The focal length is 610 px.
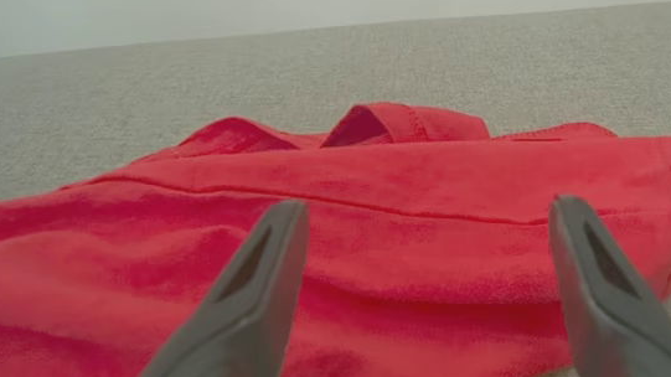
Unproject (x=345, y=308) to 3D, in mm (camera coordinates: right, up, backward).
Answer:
(4, -36, -185)

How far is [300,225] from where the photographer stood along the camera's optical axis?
0.360ft

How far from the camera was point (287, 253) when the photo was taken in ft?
0.336

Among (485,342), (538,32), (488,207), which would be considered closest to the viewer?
(485,342)

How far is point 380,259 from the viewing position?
7.46 inches

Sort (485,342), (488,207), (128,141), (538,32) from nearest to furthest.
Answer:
(485,342) → (488,207) → (128,141) → (538,32)

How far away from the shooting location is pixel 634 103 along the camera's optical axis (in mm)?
289

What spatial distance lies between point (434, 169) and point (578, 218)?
0.347 ft

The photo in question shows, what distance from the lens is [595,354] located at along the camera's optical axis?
8.0 cm

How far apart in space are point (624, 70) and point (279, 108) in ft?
0.631

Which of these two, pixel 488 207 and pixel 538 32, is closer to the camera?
pixel 488 207

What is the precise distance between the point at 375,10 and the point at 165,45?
0.830ft

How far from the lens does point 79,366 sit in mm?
188

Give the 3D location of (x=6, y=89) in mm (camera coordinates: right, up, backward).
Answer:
(-191, 58, -401)

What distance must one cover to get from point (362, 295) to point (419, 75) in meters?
0.197

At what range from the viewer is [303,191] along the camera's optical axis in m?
0.205

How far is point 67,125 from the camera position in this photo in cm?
34.9

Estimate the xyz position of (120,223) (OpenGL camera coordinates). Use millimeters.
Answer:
(-66, -11, -208)

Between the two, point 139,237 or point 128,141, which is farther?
point 128,141

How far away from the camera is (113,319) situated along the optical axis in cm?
18.4

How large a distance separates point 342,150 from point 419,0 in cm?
44.6

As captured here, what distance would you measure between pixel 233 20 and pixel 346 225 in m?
0.502

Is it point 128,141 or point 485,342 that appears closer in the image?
point 485,342
